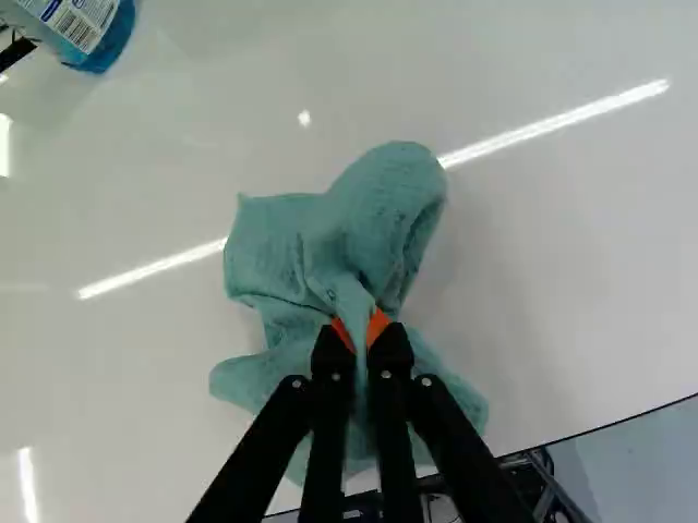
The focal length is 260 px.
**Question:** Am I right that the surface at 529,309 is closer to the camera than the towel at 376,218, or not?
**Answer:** No.

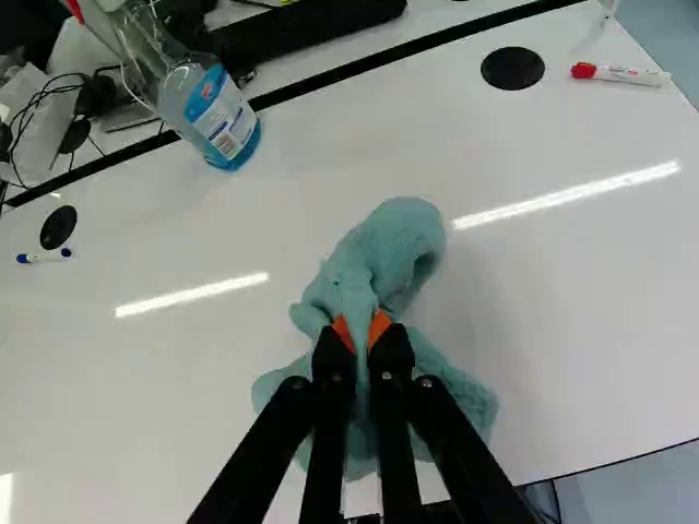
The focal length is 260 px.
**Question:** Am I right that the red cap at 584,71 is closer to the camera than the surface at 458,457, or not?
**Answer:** No.

